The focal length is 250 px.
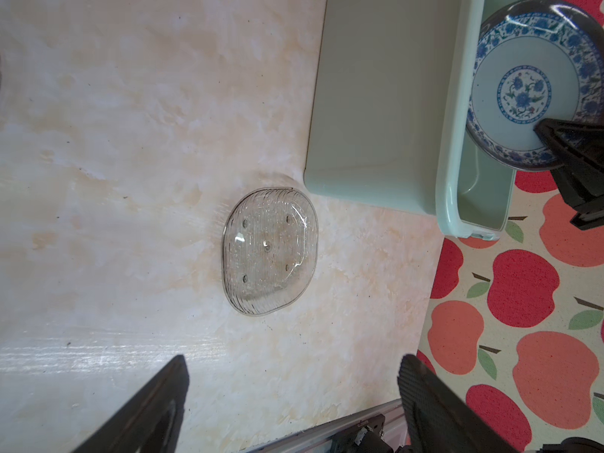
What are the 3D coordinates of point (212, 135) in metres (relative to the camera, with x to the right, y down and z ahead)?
(-0.093, -0.088, 0.256)

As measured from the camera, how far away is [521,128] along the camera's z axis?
0.867ft

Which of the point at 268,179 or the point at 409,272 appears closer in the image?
the point at 268,179

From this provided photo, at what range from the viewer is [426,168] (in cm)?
21.6

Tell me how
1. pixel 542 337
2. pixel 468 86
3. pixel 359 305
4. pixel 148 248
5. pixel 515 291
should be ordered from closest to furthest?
1. pixel 468 86
2. pixel 148 248
3. pixel 359 305
4. pixel 542 337
5. pixel 515 291

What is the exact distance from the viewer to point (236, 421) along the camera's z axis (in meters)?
0.326

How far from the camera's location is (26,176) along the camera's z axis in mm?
171

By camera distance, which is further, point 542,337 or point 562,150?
point 542,337

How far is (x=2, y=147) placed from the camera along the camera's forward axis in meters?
0.161

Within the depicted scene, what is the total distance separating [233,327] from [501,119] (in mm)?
365

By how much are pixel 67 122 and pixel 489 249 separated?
91.5 centimetres

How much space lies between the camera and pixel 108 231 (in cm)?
20.7

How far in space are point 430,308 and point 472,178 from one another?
21.05 inches

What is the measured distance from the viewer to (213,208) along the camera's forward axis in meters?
0.267

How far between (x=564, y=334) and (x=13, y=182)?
952 mm

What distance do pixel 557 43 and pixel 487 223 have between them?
0.197 meters

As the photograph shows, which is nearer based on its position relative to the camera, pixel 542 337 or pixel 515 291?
pixel 542 337

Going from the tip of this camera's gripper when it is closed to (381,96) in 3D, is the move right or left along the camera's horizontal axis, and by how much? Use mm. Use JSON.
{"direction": "right", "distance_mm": 84}

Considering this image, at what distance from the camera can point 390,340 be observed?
611mm

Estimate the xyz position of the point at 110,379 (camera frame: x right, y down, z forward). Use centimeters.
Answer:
(-17.1, 12.7, 22.3)

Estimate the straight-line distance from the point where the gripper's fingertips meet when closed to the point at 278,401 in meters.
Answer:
0.339

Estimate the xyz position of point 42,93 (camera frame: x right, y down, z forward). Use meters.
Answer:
(-0.182, -0.087, 0.170)

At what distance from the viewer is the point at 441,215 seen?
206 millimetres

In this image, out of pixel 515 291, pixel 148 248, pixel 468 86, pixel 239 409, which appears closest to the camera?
pixel 468 86

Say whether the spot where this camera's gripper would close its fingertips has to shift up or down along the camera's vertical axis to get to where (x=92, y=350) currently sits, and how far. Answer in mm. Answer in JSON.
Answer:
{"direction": "down", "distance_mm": 50}

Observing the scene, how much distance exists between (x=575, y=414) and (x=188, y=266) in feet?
2.766

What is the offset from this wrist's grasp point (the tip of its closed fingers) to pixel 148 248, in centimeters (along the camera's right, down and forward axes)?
(-13.8, -3.0, 13.5)
